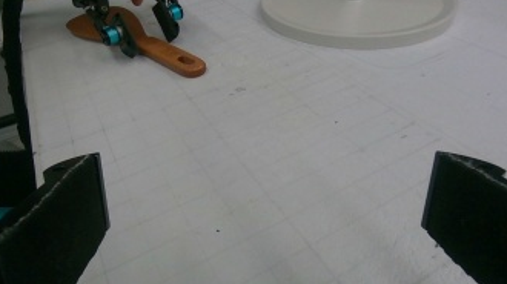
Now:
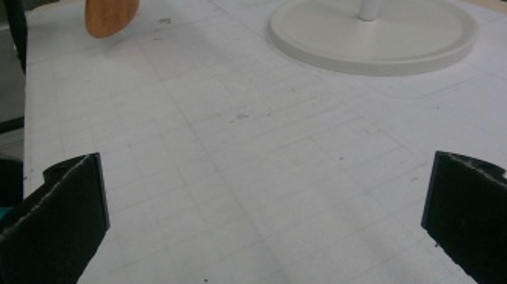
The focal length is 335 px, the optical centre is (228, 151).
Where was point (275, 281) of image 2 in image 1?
[282, 228]
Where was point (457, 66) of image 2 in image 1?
[439, 39]
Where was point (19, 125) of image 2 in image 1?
[9, 122]
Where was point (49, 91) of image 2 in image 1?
[49, 74]
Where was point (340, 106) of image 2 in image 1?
[332, 77]
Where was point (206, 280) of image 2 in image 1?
[217, 230]
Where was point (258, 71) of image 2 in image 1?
[252, 49]
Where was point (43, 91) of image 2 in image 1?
[43, 74]
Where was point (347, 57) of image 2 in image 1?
[337, 32]
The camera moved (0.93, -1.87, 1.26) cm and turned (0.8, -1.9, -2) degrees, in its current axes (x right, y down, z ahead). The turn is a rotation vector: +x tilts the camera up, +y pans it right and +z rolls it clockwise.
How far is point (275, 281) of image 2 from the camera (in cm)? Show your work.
Same point in image 1: (282, 228)
Lens distortion: small
Corrected for the turn = (282, 228) rotated by (-0.8, 1.9, 2) degrees = (291, 235)
Shift in y = 235 − 281 = -46 px
Pixels from centre = 235 − 151 = 84 px
Depth = (focal length × move down − pixels from centre × move ahead) ÷ shift = (335 × (-1.87) − 84 × 1.26) ÷ (-46) = (-626.45 − 105.84) ÷ (-46) = -732.29 ÷ (-46) = 15.9 cm
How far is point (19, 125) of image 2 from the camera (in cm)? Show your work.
Same point in image 1: (9, 122)
Lens distortion: small
Corrected for the turn = (9, 122) rotated by (-0.8, 1.9, 2) degrees = (26, 120)
Shift in x = 26 − 19 = 7 px, too small to triangulate
Estimated depth ≈ 142.9 cm
